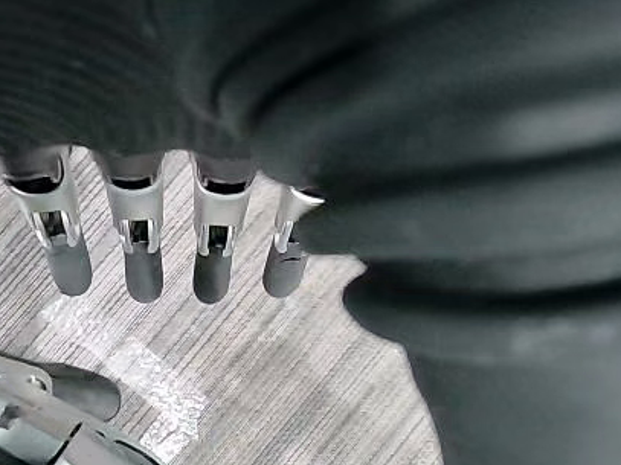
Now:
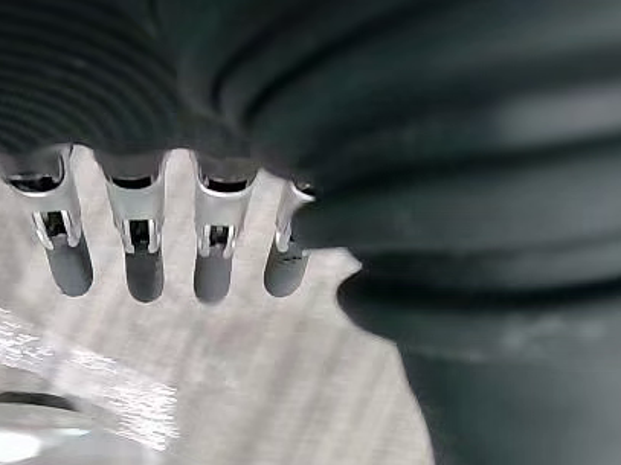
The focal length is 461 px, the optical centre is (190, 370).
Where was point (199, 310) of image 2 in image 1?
[249, 334]
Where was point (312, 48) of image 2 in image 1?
on the gripper
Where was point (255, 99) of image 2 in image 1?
on the gripper
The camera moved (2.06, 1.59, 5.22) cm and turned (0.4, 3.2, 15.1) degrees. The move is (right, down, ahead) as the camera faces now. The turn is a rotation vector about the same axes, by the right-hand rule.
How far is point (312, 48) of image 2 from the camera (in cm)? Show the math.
Match in image 1: it moves with the camera, so can't triangulate
Estimated depth: about 4.3 cm
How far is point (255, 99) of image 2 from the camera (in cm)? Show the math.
Match in image 1: it moves with the camera, so can't triangulate
Estimated depth: about 5.1 cm
